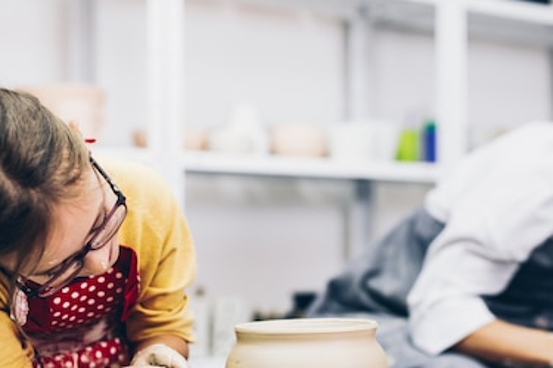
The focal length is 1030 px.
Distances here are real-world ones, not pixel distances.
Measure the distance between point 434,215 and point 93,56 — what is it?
104cm

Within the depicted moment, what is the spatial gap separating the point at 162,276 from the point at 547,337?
781 mm

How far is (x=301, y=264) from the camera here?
10.2 ft

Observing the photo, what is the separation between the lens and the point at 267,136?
2.68 m

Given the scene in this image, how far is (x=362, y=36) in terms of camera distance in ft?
10.5

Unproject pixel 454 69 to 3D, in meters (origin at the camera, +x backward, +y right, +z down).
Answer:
(-2.89, 0.50, -0.32)

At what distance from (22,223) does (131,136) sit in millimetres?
1526

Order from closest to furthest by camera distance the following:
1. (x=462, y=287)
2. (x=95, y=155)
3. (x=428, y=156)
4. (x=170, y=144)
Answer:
(x=95, y=155) < (x=462, y=287) < (x=170, y=144) < (x=428, y=156)

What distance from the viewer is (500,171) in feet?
6.74

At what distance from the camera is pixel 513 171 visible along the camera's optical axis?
6.66 ft

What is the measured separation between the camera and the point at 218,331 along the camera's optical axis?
2512 millimetres

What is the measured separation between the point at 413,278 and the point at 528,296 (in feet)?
0.85

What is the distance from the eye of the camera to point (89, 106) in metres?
2.30

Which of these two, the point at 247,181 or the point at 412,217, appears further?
the point at 247,181

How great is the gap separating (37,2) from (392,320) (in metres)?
1.25

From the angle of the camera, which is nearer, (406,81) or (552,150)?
(552,150)

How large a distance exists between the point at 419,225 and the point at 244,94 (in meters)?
0.91

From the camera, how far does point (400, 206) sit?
333 centimetres

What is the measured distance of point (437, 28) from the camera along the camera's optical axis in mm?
2903

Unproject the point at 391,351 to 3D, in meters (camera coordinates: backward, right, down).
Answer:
(-2.05, 0.23, 0.34)

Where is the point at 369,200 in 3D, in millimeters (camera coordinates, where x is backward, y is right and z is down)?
(-3174, 288, 52)

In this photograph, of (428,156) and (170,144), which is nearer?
(170,144)

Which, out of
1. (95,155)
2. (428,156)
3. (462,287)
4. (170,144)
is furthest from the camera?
(428,156)
